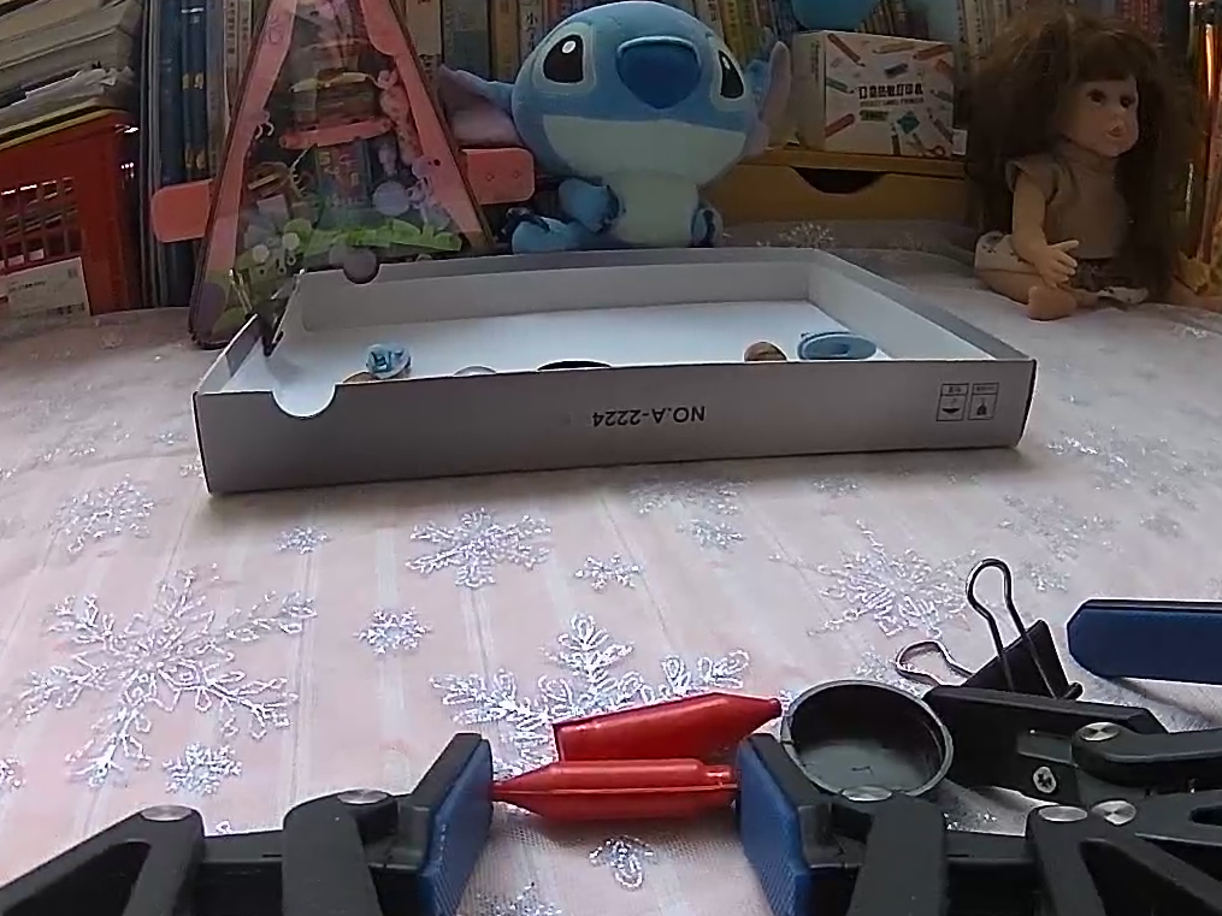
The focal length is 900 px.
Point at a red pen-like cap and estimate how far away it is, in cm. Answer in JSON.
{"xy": [702, 725], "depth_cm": 17.1}
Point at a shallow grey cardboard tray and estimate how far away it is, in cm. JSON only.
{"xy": [943, 382], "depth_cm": 30.9}
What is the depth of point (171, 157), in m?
0.503
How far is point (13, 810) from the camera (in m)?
0.150
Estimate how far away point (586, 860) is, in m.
0.153
